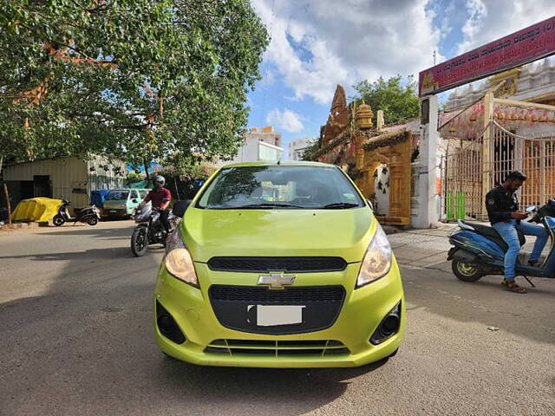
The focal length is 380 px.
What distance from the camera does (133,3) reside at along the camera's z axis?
5.49m

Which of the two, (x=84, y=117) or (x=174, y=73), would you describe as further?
(x=84, y=117)

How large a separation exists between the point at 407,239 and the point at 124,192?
1558 centimetres

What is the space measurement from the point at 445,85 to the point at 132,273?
30.9 feet

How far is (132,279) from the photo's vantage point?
218 inches

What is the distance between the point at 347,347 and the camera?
85.6 inches

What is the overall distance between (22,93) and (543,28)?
487 inches

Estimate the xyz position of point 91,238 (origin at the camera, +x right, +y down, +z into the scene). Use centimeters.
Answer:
(-533, 88, 1087)

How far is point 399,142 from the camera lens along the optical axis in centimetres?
1149

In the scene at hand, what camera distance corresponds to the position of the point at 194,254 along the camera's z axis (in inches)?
92.5

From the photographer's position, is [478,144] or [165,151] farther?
[165,151]

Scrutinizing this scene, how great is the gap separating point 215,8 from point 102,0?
4051 millimetres

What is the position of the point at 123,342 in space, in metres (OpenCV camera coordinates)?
(-1.27, 1.12, 3.14)

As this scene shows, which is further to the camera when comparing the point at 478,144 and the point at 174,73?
the point at 478,144

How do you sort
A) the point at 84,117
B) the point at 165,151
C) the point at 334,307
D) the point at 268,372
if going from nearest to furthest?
1. the point at 334,307
2. the point at 268,372
3. the point at 84,117
4. the point at 165,151

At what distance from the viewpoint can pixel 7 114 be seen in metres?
9.13

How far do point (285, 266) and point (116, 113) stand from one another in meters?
14.2

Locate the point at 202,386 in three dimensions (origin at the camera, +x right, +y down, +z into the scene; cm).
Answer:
(-48, 114, 243)

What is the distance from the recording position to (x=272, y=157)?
2665 inches

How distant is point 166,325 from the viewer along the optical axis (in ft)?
7.65

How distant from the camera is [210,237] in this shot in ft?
8.05

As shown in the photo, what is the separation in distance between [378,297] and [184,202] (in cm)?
210

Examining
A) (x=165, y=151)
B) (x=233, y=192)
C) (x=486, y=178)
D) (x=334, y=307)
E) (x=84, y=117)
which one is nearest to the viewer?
(x=334, y=307)
